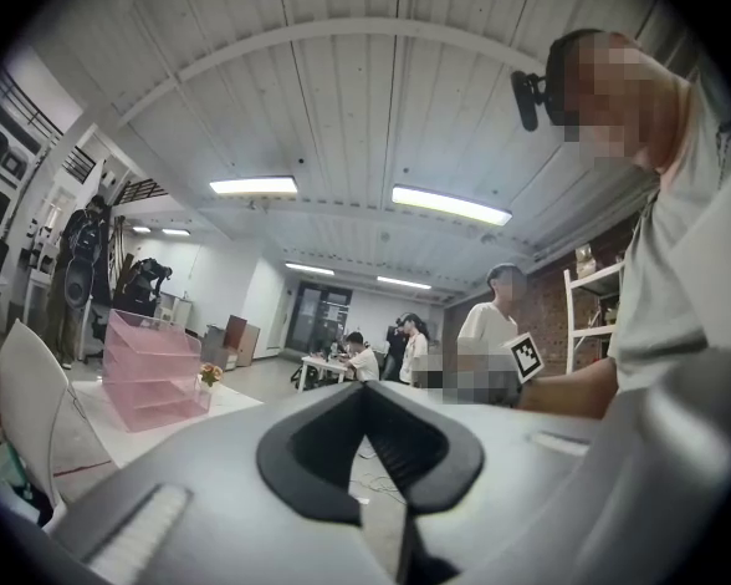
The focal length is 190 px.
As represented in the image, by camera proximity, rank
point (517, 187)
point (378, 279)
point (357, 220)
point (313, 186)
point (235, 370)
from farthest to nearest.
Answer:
point (378, 279), point (235, 370), point (357, 220), point (313, 186), point (517, 187)

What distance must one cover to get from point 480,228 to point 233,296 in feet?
15.55

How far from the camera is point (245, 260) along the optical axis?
3720 mm

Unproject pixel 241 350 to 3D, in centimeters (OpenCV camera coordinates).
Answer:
(-249.8, 118.6, 327.5)

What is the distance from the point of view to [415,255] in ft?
11.92

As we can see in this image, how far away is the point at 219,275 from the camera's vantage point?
3604mm

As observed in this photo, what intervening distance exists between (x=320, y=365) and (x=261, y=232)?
3165 millimetres

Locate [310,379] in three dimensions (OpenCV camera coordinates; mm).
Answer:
(-1056, 1677, 3338)

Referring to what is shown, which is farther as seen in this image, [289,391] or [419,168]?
[289,391]

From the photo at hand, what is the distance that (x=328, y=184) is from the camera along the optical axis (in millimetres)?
2171

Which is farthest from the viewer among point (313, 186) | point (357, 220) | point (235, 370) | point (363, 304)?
point (363, 304)

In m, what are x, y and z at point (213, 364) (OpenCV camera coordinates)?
(-2.800, 1.338, 2.738)

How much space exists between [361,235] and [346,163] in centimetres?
152.7

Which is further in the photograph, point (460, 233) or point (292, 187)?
point (460, 233)

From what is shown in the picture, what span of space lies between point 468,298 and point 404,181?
11.359 ft

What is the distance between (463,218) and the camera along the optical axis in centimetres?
231.0

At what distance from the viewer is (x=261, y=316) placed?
4178 millimetres

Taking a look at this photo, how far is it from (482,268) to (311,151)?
3598 mm

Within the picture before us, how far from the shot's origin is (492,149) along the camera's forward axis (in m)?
1.28

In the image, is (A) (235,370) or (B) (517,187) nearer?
(B) (517,187)

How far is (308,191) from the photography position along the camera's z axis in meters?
2.33

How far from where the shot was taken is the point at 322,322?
501.2 cm

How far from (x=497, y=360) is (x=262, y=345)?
5.17 metres
